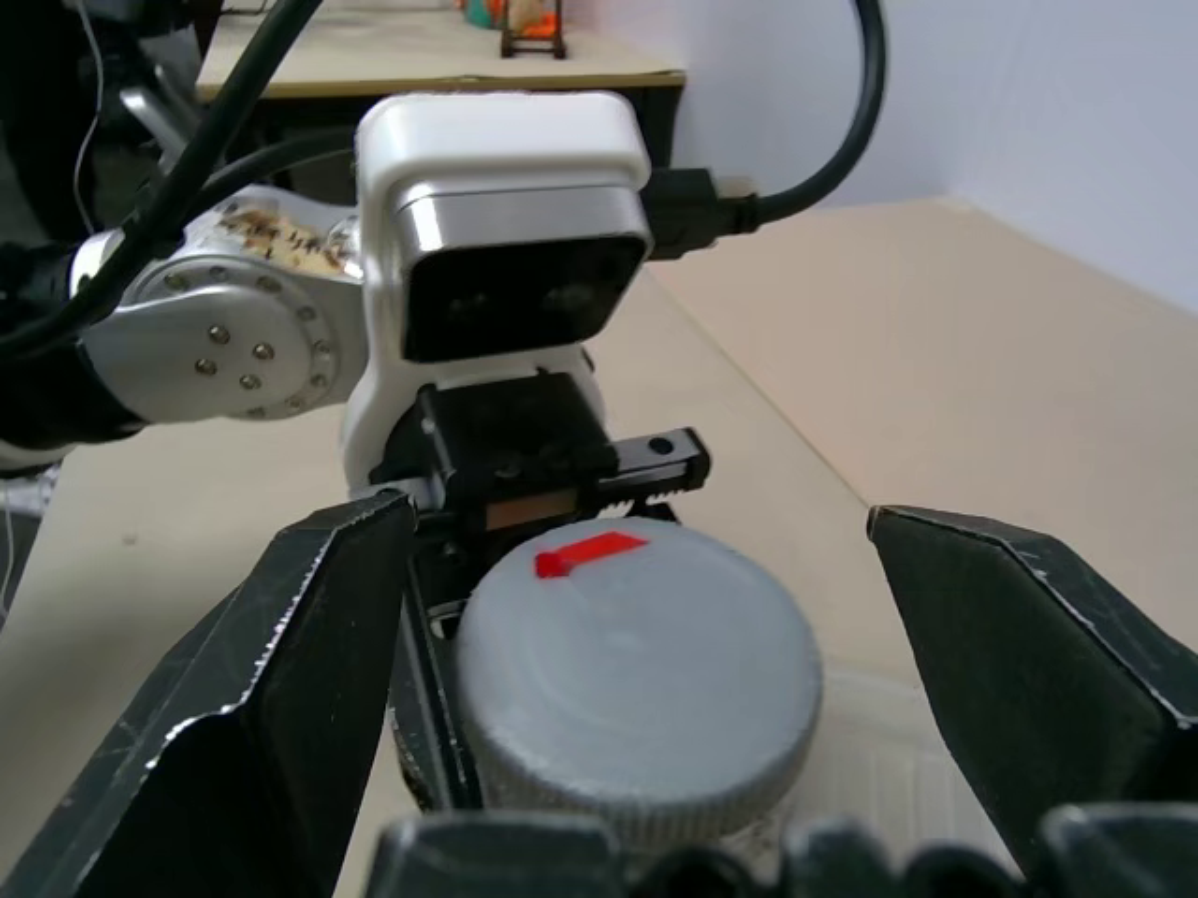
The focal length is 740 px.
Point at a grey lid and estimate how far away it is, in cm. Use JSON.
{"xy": [642, 687], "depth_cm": 9.4}
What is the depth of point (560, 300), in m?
0.141
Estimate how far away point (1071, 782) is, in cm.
6.6
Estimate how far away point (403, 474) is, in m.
0.167
